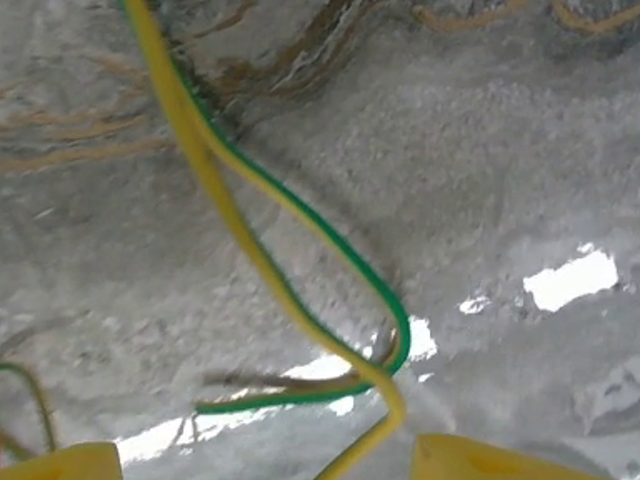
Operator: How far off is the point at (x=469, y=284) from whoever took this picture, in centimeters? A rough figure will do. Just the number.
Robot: 13
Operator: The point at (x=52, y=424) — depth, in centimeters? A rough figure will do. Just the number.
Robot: 14
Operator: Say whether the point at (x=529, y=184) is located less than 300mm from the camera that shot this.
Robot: Yes.
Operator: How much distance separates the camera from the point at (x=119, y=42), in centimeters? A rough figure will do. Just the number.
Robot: 11
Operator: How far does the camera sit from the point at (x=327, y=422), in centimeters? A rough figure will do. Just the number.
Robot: 14
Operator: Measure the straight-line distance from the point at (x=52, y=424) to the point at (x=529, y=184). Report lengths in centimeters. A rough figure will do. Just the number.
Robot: 11
